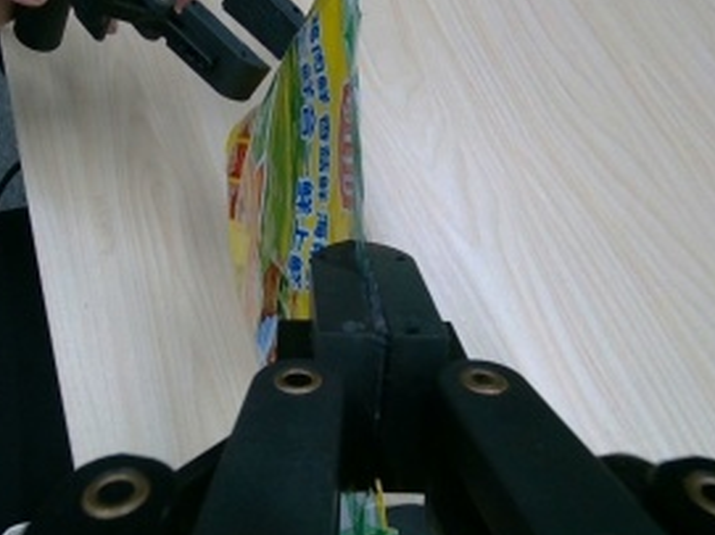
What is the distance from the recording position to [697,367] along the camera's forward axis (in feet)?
1.111

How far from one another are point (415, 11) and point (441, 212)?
0.161m

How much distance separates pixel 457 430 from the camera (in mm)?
69

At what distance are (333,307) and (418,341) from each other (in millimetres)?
15

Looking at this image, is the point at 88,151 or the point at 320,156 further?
the point at 88,151

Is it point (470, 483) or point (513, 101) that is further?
point (513, 101)

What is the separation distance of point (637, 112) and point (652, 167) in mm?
44

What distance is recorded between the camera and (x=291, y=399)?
0.070 meters

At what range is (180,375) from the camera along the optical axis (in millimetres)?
285

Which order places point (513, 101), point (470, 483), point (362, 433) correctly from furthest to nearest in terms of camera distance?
1. point (513, 101)
2. point (362, 433)
3. point (470, 483)

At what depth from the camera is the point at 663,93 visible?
0.416 m

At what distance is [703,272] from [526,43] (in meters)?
0.191

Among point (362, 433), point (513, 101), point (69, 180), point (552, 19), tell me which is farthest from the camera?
point (552, 19)

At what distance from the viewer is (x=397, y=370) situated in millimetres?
82

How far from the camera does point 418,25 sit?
1.323 ft

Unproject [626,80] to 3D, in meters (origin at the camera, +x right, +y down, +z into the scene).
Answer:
(0.188, -0.132, 0.415)

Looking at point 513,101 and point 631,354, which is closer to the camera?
point 631,354

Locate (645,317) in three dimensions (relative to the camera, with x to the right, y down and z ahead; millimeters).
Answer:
(164, 29, 345)

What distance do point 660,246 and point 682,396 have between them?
91mm

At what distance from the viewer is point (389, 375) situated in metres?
0.082

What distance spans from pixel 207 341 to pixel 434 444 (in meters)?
0.231

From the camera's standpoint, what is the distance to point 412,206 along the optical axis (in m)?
0.346

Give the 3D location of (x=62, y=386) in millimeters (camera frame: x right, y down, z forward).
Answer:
(-146, 59, 273)
